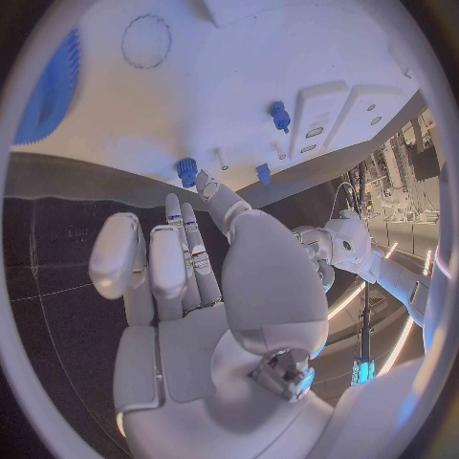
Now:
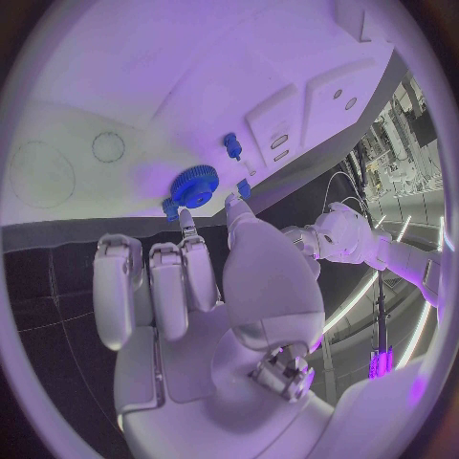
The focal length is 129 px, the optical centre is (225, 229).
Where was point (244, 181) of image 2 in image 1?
[264, 166]
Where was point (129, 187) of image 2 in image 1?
[147, 123]
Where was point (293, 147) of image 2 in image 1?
[319, 144]
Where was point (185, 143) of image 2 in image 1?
[238, 90]
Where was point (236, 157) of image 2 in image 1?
[284, 128]
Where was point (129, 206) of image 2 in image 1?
[138, 154]
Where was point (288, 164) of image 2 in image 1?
[305, 162]
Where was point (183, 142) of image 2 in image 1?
[236, 85]
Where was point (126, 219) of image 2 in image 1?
[128, 175]
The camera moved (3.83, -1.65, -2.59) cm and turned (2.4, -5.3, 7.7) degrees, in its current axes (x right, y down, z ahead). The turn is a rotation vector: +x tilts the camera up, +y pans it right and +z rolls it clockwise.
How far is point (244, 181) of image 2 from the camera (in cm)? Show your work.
Match in image 1: (264, 166)
Lens distortion: too large to triangulate
Estimated depth ≈ 21.4 cm
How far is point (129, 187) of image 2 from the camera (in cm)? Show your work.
Match in image 1: (147, 123)
Lens distortion: too large to triangulate
Estimated depth ≈ 10.2 cm
